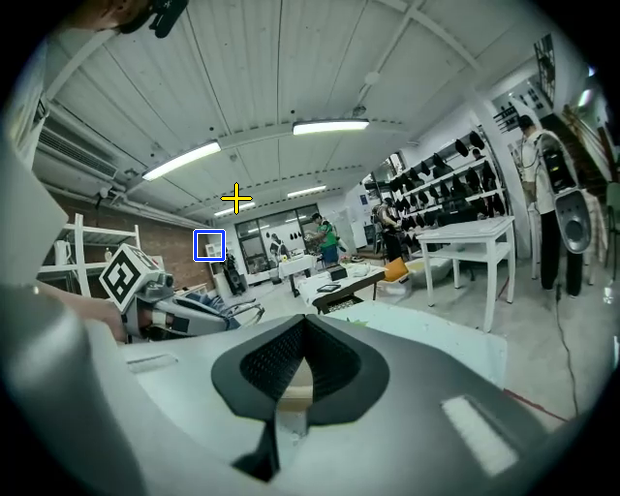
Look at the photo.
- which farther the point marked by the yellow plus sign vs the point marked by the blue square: The point marked by the blue square
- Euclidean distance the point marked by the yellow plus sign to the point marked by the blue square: 2.19 meters
